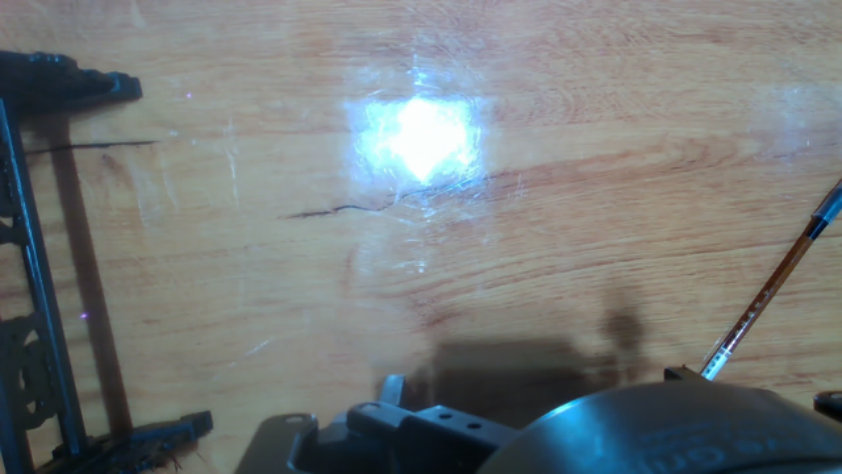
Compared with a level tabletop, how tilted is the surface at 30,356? 88 deg
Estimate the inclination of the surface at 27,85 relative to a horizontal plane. 85 deg
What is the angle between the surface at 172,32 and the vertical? 90 deg
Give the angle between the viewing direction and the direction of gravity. 2 deg
